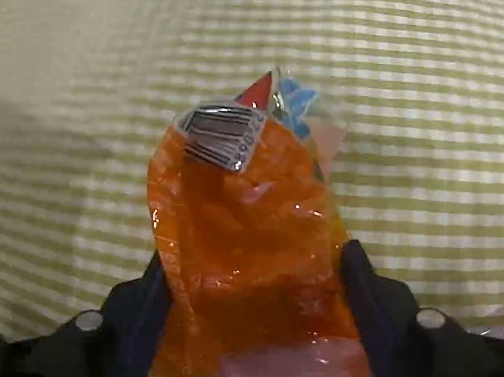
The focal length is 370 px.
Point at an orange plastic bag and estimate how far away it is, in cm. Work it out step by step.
Pixel: (250, 240)
Opposite edges: (159, 256), (345, 239)
Apparent span = √((345 − 159)² + (256 − 239)²) = 187 px
True span ≈ 5.6 cm
Distance from the camera = focal length × true span ÷ apparent span = 370 × 5.6 ÷ 187 = 11.1 cm
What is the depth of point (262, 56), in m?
0.18
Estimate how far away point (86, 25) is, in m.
0.22
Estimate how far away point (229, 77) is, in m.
0.18
